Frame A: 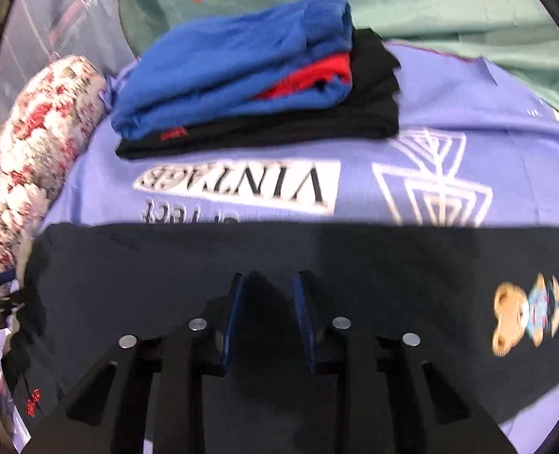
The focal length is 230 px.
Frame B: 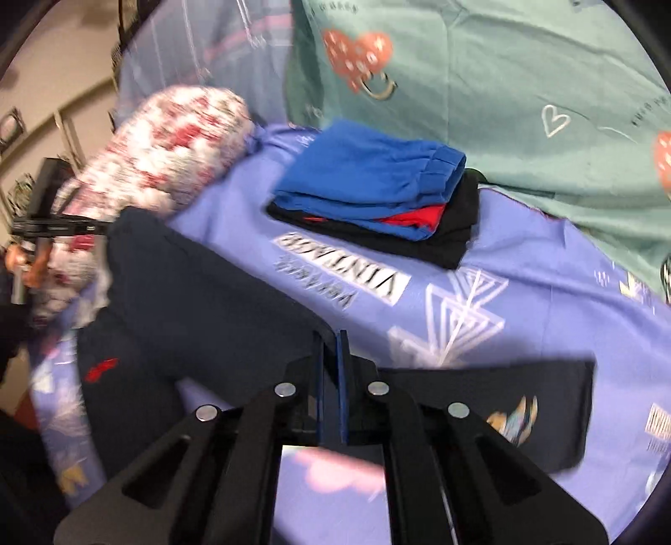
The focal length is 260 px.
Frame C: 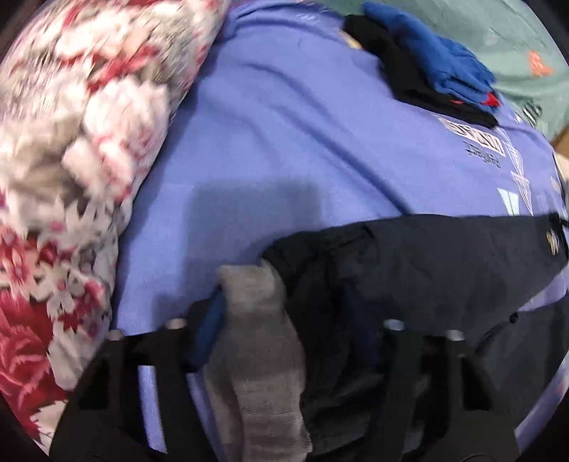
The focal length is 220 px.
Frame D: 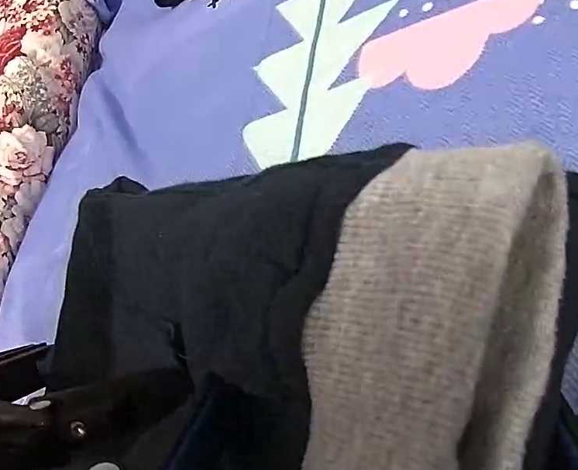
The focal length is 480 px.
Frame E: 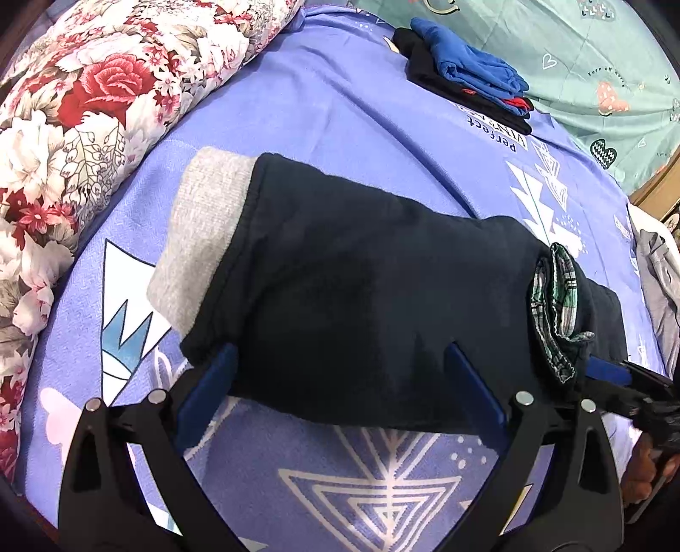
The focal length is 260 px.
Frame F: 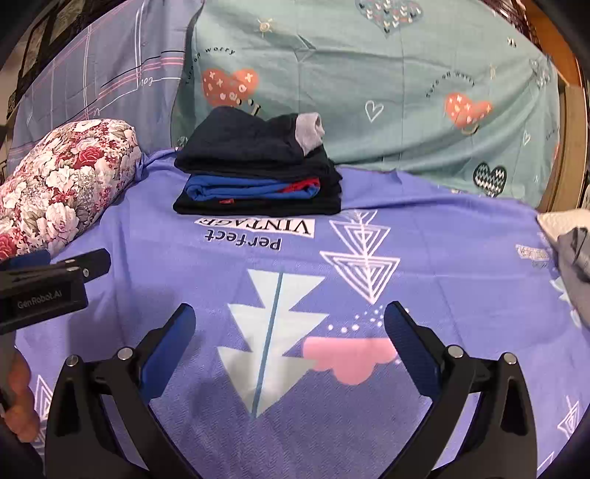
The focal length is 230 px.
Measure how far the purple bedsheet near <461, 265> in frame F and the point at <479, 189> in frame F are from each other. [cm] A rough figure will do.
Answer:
39cm
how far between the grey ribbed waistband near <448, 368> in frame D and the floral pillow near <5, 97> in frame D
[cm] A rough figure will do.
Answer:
59cm
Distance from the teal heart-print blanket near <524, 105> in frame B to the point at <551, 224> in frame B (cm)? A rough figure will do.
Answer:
17cm
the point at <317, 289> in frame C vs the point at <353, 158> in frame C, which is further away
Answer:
the point at <353, 158> in frame C
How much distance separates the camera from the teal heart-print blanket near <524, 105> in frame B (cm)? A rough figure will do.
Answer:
22cm
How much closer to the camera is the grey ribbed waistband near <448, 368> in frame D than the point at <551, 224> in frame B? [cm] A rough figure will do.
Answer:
17cm
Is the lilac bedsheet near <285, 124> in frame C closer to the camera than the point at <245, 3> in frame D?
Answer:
yes
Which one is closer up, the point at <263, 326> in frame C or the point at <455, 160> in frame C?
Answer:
the point at <263, 326> in frame C
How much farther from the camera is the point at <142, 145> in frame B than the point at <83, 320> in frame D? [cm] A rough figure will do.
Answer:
18cm
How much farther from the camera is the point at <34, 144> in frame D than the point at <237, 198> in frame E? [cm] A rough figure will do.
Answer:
39cm
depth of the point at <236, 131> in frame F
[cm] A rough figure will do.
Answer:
33cm
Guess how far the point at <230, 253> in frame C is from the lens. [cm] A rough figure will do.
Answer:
13cm
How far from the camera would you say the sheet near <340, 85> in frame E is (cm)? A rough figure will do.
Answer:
26cm
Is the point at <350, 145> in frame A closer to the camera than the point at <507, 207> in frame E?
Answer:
yes
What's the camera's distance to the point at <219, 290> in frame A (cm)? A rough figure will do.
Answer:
13cm
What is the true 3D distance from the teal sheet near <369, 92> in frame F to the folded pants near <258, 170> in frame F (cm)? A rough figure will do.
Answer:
32cm
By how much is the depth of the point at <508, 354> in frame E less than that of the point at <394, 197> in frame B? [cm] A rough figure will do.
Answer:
11cm
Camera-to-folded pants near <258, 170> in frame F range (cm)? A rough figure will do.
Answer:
31cm
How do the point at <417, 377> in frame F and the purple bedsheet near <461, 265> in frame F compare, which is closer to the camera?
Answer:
the point at <417, 377> in frame F
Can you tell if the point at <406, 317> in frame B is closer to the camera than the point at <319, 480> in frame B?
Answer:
no
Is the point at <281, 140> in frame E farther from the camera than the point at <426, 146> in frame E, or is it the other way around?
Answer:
the point at <426, 146> in frame E
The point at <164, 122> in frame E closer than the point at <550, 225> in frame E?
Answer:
yes
